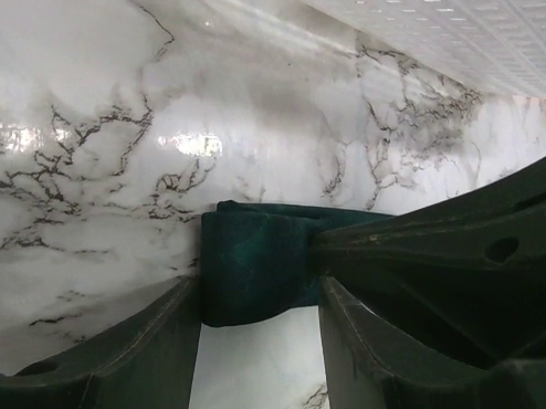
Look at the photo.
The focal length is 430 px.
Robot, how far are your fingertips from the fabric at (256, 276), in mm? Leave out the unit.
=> 4
